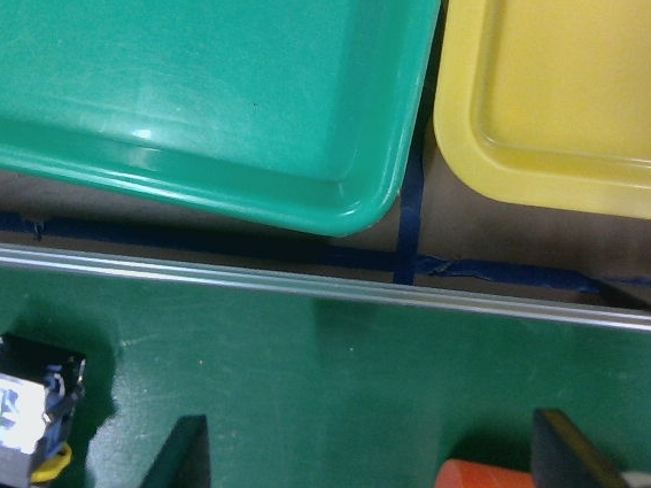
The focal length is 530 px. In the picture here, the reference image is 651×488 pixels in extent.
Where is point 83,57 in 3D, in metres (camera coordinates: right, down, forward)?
(-0.111, -0.085, 0.243)

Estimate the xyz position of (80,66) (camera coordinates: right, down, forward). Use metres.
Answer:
(-0.112, -0.082, 0.243)

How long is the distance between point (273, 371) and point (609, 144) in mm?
179

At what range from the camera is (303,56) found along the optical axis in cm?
23.8

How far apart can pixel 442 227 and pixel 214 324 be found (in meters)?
0.118

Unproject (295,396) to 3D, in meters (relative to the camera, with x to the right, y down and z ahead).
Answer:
(-0.011, 0.057, 0.200)

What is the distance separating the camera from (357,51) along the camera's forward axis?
0.235 m

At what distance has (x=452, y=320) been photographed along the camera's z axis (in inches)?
7.52

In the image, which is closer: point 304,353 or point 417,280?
point 304,353

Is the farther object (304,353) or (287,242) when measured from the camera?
(287,242)

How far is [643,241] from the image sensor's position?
25.1cm

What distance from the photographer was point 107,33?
0.240 metres

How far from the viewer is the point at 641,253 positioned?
9.92 inches

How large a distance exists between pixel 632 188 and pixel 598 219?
0.114 feet

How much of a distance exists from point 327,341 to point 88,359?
90 millimetres

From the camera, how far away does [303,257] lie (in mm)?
259

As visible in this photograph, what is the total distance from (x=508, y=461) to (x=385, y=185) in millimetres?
115

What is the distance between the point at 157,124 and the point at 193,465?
165 mm

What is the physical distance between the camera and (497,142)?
24.0cm

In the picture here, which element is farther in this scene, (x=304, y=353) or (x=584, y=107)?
(x=584, y=107)

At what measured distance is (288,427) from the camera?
0.202 m
